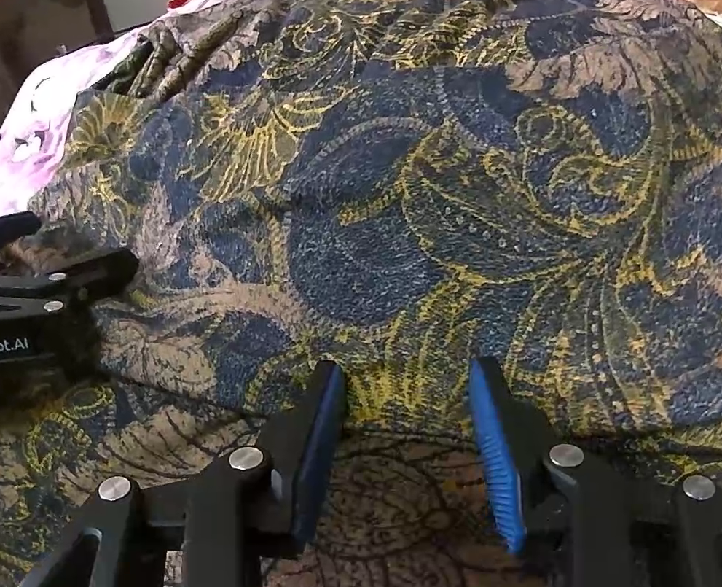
(1) Camera-to-point (x=435, y=117) range?
Solution: It's 15.2 cm away.
(2) From where this photo was taken, how far away is point (x=454, y=145)?
Solution: Point (x=454, y=145) sits about 14.6 cm away.
(3) Looking at this photo, what's the depth of point (x=348, y=440)?
Solution: 11.3 cm from the camera.
(4) What's the distance to point (x=580, y=378) from the camera position?
Solution: 10.2 cm.
(5) Estimate the distance that separates point (x=348, y=440) and point (x=580, y=378).
Solution: About 6.1 cm.
(6) point (x=511, y=168) vs point (x=154, y=82), which is further away
Solution: Looks like point (x=154, y=82).
